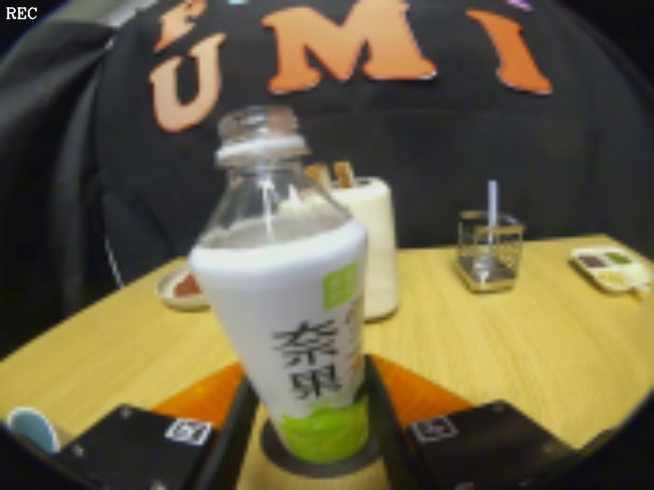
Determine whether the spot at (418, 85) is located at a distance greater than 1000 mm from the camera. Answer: No.
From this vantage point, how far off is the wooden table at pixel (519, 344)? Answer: 206 mm.
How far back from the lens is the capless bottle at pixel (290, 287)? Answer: 66 mm.
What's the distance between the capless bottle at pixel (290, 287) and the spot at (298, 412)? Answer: 71 mm.
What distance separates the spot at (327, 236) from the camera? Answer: 70 mm.
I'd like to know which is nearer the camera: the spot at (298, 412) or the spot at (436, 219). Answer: The spot at (298, 412).
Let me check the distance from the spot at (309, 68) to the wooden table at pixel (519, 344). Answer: 692 mm.
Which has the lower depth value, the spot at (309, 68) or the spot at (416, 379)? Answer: The spot at (416, 379).
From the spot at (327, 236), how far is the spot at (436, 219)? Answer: 546 mm.
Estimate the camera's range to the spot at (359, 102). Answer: 507 mm.
